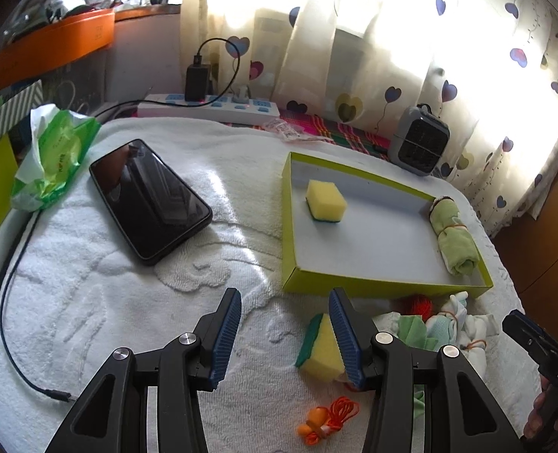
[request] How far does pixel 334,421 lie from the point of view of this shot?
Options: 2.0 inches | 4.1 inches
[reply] 4.1 inches
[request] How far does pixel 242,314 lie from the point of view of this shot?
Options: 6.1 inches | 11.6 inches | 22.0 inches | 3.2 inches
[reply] 6.1 inches
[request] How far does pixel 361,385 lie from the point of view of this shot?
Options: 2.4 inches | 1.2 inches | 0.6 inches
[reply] 2.4 inches
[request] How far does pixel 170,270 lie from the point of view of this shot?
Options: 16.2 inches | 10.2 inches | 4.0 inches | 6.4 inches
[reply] 6.4 inches
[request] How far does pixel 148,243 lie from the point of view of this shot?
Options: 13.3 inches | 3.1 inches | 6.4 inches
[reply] 6.4 inches
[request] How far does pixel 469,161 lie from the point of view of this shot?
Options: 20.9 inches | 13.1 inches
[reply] 20.9 inches
